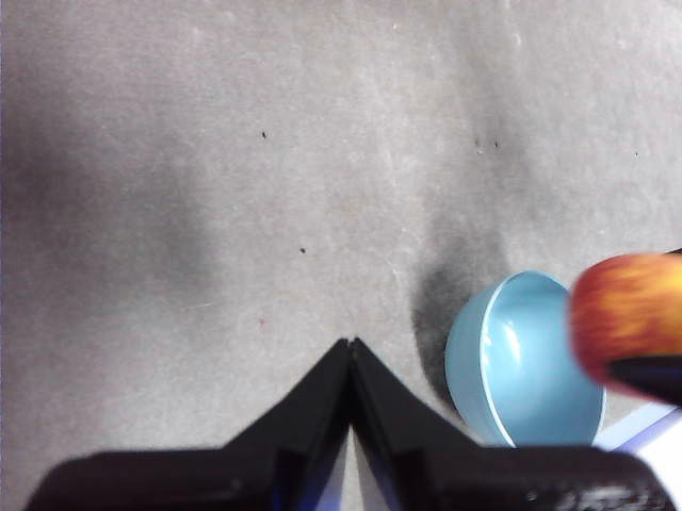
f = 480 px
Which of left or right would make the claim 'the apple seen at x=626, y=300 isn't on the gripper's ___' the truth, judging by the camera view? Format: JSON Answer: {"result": "left"}
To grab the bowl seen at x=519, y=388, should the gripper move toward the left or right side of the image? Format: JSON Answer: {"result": "right"}
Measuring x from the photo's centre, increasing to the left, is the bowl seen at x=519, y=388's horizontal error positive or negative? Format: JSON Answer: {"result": "negative"}
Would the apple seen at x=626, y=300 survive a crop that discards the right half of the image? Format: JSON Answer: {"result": "no"}
